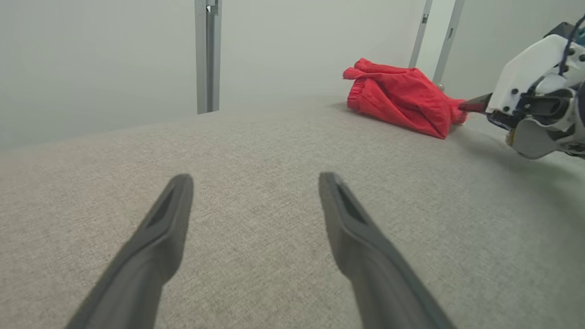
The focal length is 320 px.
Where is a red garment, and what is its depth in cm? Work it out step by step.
Position in the image: (394, 94)
Edges: (396, 124), (413, 68)
Apparent size = √((413 - 396)² + (124 - 68)²) = 59 px
Actual size ≈ 7.2 cm
Distance from the camera = focal length · actual size / apparent size = 320 · 7.2 / 59 = 39.1 cm
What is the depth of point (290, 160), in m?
0.28
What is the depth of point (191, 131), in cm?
33.6
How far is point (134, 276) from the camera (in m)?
0.07
